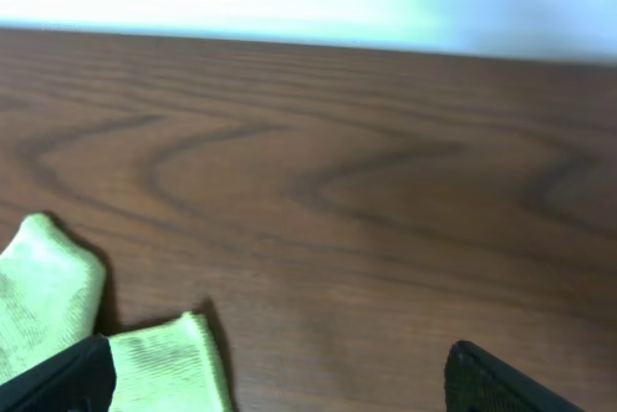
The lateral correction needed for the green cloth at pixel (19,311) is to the left.
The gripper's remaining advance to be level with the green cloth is 126 millimeters.
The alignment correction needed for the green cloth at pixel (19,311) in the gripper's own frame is 157 millimeters to the left and 79 millimeters down.
